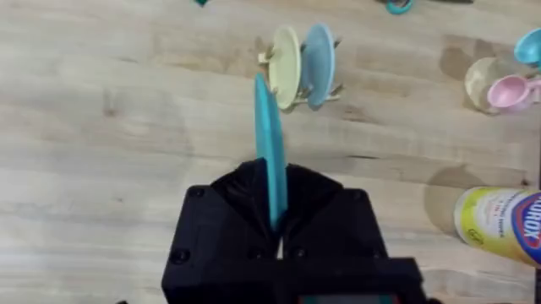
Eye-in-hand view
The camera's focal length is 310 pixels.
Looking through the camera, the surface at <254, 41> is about 19.8 inches away.
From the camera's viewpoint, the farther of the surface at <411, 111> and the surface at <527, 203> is the surface at <411, 111>.
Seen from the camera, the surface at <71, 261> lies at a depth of 17.5 inches.
